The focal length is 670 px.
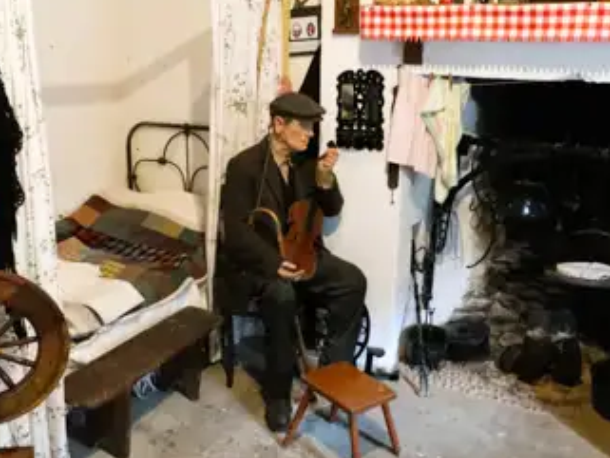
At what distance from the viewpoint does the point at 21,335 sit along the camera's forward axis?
2001mm

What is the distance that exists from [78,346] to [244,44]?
4.93ft

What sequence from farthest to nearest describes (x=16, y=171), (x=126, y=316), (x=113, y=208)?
(x=113, y=208), (x=126, y=316), (x=16, y=171)

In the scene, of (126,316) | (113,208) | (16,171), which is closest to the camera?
(16,171)

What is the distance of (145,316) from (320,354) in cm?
81

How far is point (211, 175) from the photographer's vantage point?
3.04 m

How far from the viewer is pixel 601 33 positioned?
7.82 feet

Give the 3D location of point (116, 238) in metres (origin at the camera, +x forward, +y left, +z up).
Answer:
(3.36, 0.95, -0.05)

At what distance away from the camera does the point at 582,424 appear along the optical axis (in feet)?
9.55

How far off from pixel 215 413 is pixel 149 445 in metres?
0.34

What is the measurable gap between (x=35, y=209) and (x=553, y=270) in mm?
2260

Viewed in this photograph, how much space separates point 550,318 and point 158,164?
2.30 m

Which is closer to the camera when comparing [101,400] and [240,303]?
[101,400]

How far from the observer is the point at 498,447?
275cm

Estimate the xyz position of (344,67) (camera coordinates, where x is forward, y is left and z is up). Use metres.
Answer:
(3.03, -0.18, 0.74)

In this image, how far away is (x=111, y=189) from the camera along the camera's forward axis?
3.86 meters

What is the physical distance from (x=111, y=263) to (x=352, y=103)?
1.33 m

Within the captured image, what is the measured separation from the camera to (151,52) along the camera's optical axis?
379cm

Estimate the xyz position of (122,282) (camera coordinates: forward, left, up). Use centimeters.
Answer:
(281, 77, -22)

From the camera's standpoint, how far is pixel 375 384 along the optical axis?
2601mm

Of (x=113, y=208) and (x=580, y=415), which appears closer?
(x=580, y=415)

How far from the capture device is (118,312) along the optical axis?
2.67 metres

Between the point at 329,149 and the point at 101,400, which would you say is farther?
the point at 329,149
